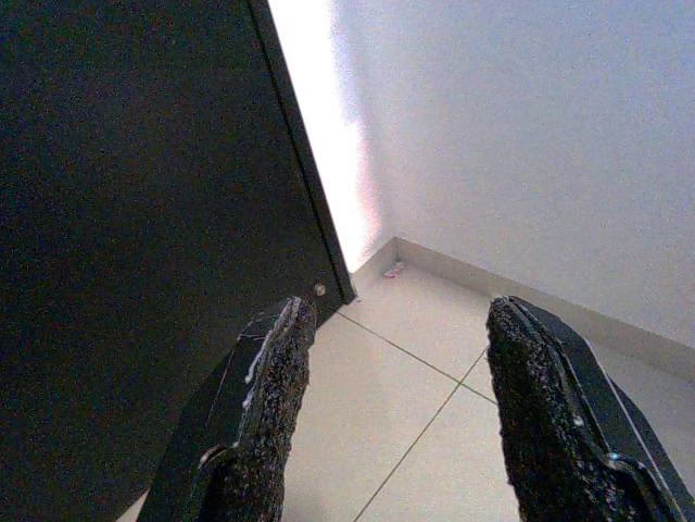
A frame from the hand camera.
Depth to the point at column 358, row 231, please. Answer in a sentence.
From the look of it, the point at column 358, row 231 is 46.5 in from the camera.
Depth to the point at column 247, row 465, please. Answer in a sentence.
From the look of it, the point at column 247, row 465 is 2.7 in from the camera.
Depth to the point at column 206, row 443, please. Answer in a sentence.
From the look of it, the point at column 206, row 443 is 2.6 in from the camera.
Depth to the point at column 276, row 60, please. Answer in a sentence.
From the look of it, the point at column 276, row 60 is 32.8 in from the camera.
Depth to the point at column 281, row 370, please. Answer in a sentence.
From the look of it, the point at column 281, row 370 is 3.4 in from the camera.
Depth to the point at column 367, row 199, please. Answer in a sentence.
From the look of it, the point at column 367, row 199 is 45.7 in from the camera.
